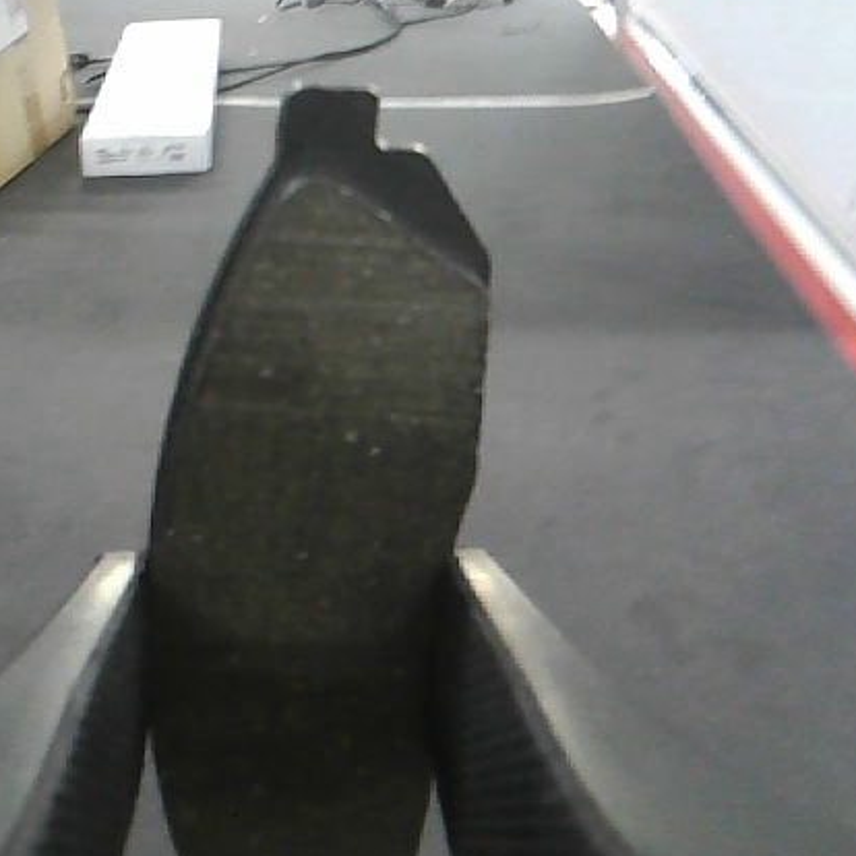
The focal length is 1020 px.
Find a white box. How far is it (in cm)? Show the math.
Location: (151, 118)
Opposite edges: (98, 98), (214, 98)
Apparent size = 214 - 98 = 116 px
Physical size ≈ 13.8 cm
Distance from the camera = focal length * physical size / apparent size = 1020 * 13.8 / 116 = 121.3 cm
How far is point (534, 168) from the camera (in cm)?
109.7
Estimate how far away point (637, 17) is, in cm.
169.6
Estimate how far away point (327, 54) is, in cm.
154.7
